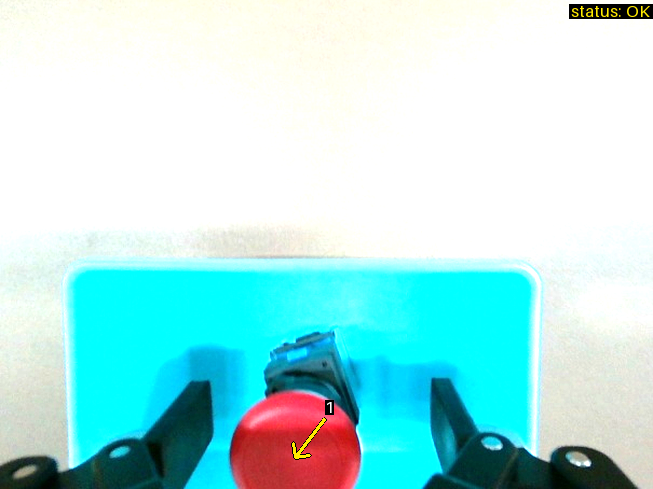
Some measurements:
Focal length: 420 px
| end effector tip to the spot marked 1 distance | 1.7 inches |
